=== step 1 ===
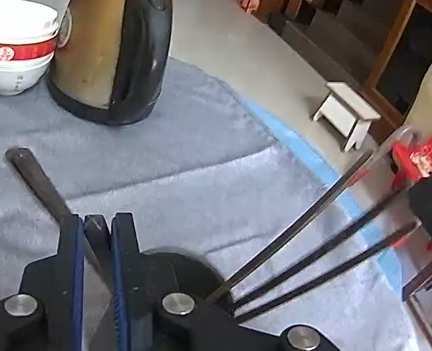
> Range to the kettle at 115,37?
0.44 metres.
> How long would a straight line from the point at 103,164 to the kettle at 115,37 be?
0.15 metres.
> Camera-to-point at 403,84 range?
2.26 metres.
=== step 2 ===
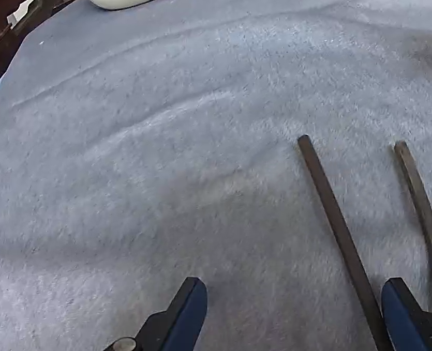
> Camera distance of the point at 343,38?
0.22 metres.
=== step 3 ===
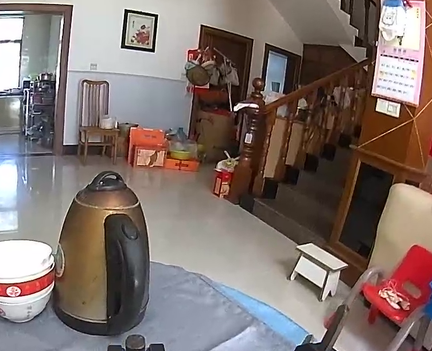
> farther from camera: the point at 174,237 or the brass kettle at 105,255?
The point at 174,237.
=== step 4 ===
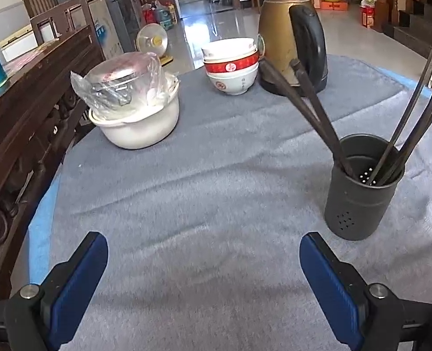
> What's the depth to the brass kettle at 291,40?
0.46 metres.
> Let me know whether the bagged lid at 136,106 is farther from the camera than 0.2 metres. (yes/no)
Yes.
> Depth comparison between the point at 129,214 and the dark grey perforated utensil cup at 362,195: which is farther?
The point at 129,214.
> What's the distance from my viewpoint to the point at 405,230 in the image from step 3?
1.71 metres.
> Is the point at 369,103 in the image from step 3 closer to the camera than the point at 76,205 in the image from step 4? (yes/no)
No.
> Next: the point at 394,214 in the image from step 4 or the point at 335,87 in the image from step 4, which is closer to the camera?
The point at 394,214 in the image from step 4.
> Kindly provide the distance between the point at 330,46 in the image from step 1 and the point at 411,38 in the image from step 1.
0.78 metres.
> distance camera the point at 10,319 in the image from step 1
0.07 metres.
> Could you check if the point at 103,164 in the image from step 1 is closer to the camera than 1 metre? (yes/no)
Yes.
